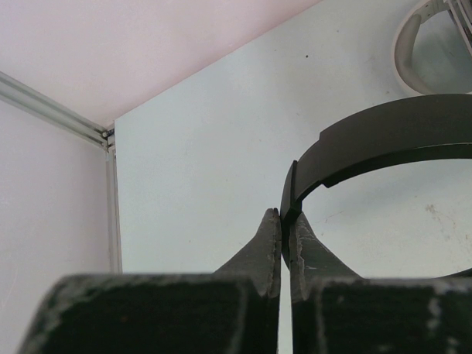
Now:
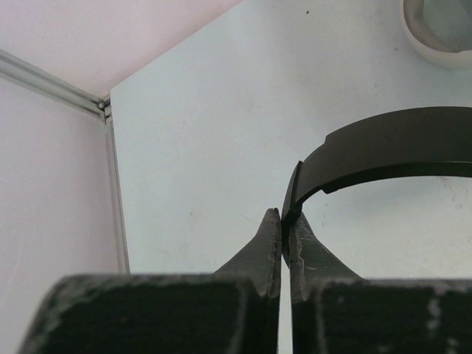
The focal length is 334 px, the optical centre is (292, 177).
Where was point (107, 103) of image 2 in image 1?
[110, 132]
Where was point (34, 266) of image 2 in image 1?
[27, 290]
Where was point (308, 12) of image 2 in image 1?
[307, 56]
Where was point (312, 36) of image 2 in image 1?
[310, 77]
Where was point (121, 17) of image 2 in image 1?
[132, 54]
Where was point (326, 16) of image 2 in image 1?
[324, 60]
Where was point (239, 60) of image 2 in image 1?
[241, 96]
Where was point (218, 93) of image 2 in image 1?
[220, 126]
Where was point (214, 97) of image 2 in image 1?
[216, 130]
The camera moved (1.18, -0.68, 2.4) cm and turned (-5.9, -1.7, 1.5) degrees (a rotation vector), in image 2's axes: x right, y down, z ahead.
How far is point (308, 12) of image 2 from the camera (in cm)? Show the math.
Match in image 1: (307, 56)
Lens distortion: small
With the camera's turn undone = (307, 56) rotated by (5.9, 1.7, -1.5) degrees = (314, 15)
Parallax in x = 314 - 308 = 6 px, too small to triangulate
Depth ≈ 53.0 cm
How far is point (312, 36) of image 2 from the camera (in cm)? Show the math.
Match in image 1: (310, 77)
Lens distortion: small
With the camera's turn undone = (310, 77) rotated by (5.9, 1.7, -1.5) degrees = (318, 37)
Parallax in x = 318 - 312 = 6 px, too small to triangulate
Depth ≈ 51.7 cm
